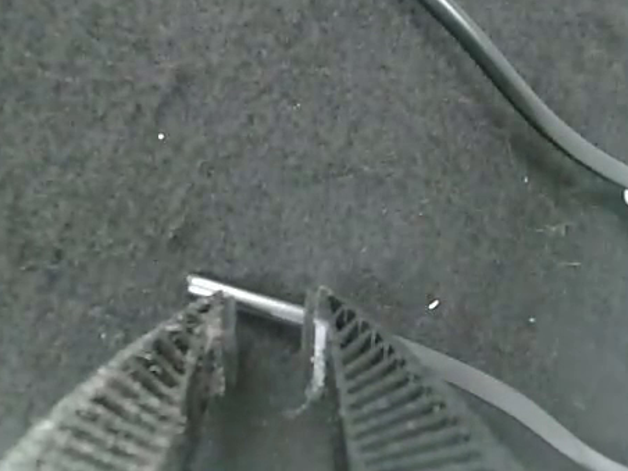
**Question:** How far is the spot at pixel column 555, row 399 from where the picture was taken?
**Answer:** It's 0.157m away.

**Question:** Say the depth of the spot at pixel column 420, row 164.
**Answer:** Close to 0.147m.

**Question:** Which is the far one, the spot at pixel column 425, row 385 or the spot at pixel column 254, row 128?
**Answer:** Looks like the spot at pixel column 254, row 128.

